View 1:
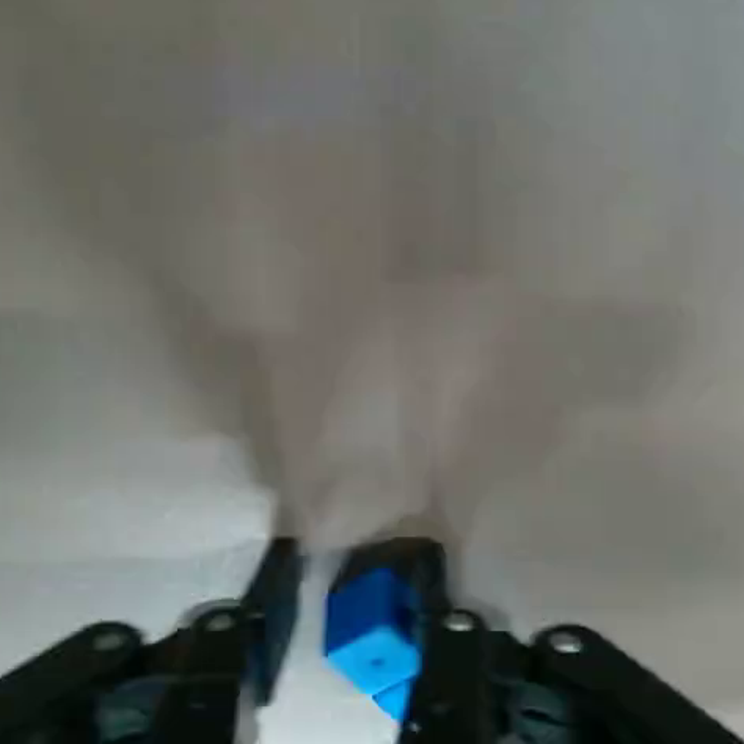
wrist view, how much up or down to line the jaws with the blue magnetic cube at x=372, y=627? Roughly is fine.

Down 2mm.

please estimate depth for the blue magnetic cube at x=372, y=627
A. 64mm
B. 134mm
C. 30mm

B.

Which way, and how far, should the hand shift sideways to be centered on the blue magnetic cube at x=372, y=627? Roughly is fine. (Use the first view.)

Right 4mm.

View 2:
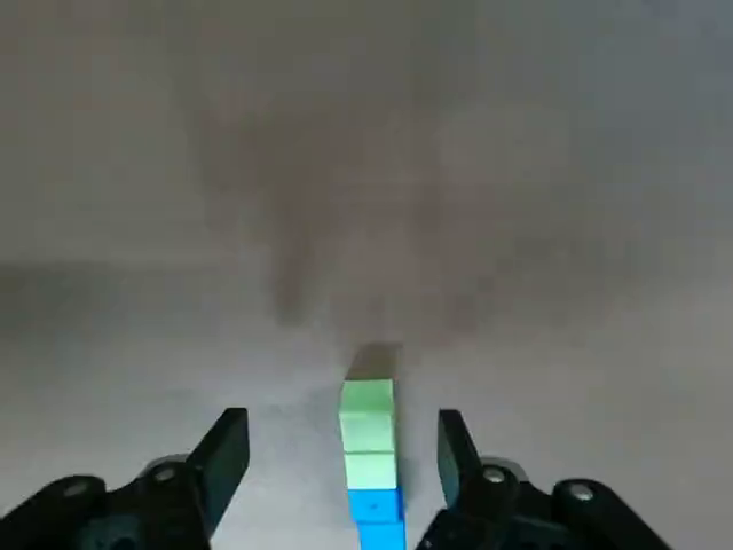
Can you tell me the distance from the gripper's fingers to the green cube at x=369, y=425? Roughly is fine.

10mm.

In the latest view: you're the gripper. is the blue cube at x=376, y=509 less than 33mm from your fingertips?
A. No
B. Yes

A.

